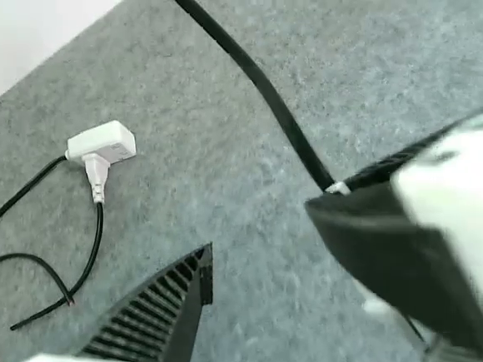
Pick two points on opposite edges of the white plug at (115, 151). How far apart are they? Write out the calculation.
Actual size ≈ 4.5 cm
Edges: (86, 170), (134, 140)
Apparent size = √((134 − 86)² + (170 − 140)²) = 57 px
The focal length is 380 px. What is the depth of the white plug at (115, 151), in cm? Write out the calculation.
Distance = focal length × actual size ÷ apparent size = 380 × 4.5 ÷ 57 = 30.0 cm
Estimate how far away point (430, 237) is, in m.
0.075
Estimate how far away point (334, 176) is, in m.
0.263
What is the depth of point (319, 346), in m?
0.225
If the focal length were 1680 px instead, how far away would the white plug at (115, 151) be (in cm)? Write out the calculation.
Distance = focal length × actual size ÷ apparent size = 1680 × 4.5 ÷ 57 = 132.6 cm
